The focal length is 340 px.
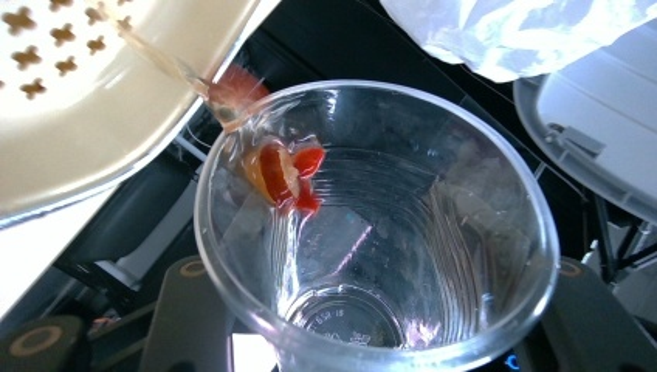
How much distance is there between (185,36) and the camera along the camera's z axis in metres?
0.129

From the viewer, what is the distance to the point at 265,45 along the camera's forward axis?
5.452 feet

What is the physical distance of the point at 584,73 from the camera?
231 millimetres

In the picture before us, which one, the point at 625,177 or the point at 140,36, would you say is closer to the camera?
the point at 140,36

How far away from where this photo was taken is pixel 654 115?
0.224 metres

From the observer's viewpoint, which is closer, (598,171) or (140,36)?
(140,36)

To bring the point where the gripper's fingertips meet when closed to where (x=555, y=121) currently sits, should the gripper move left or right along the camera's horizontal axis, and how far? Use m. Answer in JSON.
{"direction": "right", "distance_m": 0.144}

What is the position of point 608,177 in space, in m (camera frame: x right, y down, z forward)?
(0.181, -0.005, 0.216)

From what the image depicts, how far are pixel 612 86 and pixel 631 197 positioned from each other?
0.077m

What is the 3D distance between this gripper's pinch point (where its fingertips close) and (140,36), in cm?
9.7

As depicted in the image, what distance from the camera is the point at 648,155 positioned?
0.219m

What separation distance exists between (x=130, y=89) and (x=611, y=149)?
0.276 meters

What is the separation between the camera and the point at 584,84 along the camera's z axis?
0.230 m

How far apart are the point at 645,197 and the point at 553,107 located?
7.9cm

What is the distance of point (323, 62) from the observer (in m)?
1.568

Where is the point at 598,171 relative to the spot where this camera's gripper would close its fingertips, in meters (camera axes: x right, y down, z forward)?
(0.167, -0.016, 0.104)

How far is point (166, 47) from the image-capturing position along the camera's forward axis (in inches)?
5.04

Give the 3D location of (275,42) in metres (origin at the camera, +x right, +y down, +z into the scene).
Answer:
(-0.256, -0.693, 1.627)

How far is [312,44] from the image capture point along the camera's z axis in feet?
5.141

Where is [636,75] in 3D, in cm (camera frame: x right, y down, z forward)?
(21.1, -7.6, 23.0)

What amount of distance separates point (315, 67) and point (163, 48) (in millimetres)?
1530

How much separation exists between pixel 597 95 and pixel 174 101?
0.264 metres
